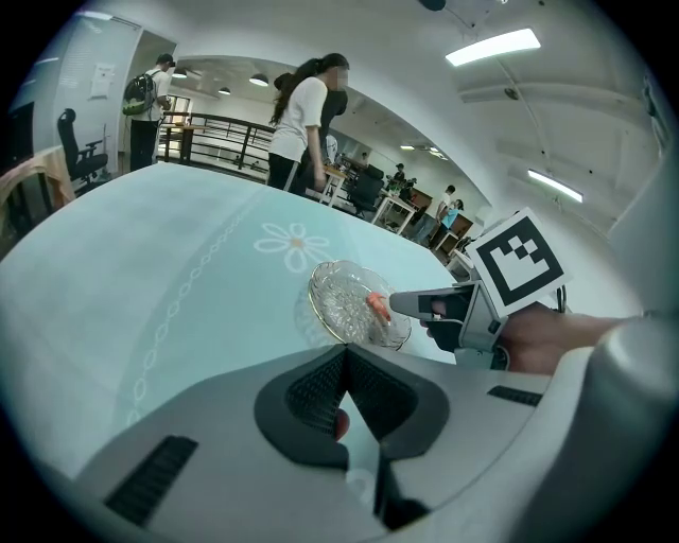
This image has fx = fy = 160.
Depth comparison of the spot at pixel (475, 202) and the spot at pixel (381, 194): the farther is the spot at pixel (475, 202).
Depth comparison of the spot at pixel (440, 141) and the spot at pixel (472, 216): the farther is the spot at pixel (472, 216).
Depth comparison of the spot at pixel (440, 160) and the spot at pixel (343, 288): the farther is the spot at pixel (440, 160).
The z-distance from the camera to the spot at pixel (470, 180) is 2.9m.
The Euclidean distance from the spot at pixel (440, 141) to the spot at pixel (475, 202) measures 2.5m.
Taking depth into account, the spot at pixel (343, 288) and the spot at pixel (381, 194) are 3.1m apart.
